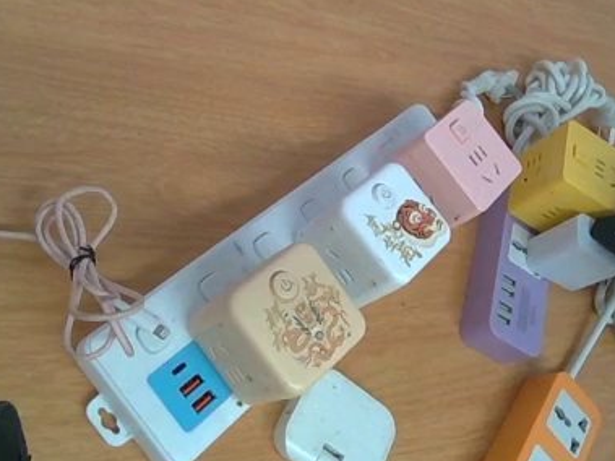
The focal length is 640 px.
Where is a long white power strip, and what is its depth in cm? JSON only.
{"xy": [145, 404], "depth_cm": 30.0}
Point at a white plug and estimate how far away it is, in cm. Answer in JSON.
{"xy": [336, 432], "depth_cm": 35.8}
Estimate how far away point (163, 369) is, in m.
0.31
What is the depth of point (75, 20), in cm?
38.9
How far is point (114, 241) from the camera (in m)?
0.35
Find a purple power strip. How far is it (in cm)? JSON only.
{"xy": [505, 302], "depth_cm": 44.1}
